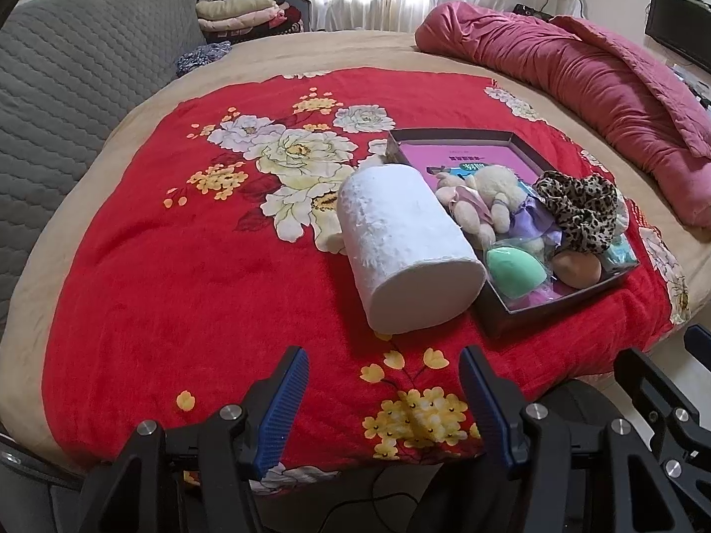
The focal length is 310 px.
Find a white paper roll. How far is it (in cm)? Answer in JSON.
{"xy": [418, 272], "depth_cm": 19.6}
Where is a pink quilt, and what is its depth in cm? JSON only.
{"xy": [598, 73], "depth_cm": 56.1}
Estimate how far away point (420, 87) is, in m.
0.630
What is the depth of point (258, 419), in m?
0.073
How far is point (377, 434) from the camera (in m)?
0.211
